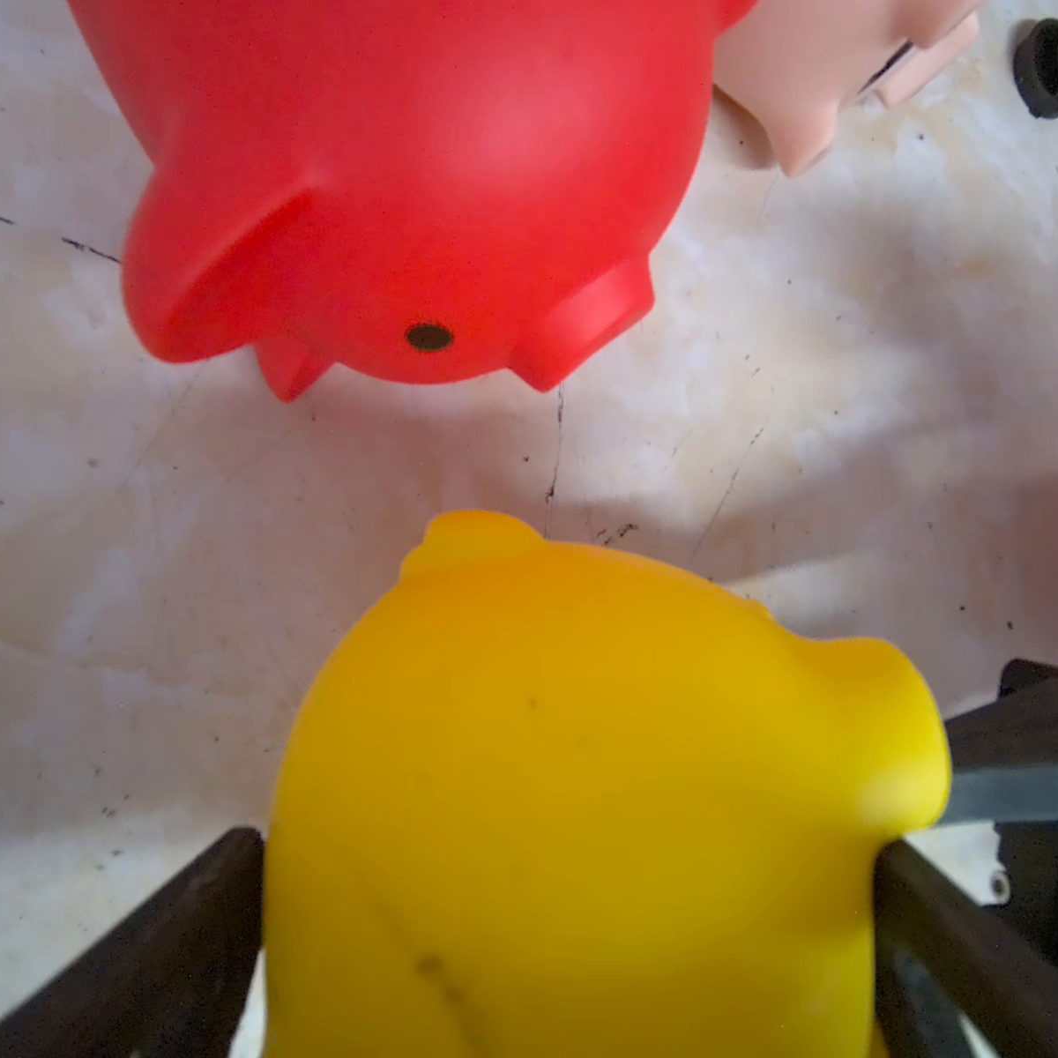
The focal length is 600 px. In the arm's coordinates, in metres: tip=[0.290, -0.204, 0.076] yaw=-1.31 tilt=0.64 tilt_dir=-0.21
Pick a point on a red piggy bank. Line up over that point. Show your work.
Red piggy bank: pixel (418, 189)
Where the gripper would land: (552, 860)
Error right in the image ~ -0.025 m
Error up in the image ~ 0.089 m
Image right, in the arm's axes = (cos(yaw), sin(yaw)) = (cos(-1.31), sin(-1.31)) = (0.258, -0.966)
Image up, in the arm's axes = (-sin(yaw), cos(yaw)) = (0.966, 0.258)
Move = error right * image right + error up * image up = -0.025 * (0.258, -0.966) + 0.089 * (0.966, 0.258) = (0.080, 0.047) m
Target = tip + move = (0.290, -0.204) + (0.080, 0.047) = (0.370, -0.157) m
Length of the move = sqrt(0.080**2 + 0.047**2) = 0.093 m
Lined up already (within 0.02 m)? 0.093 >= 0.02, so no
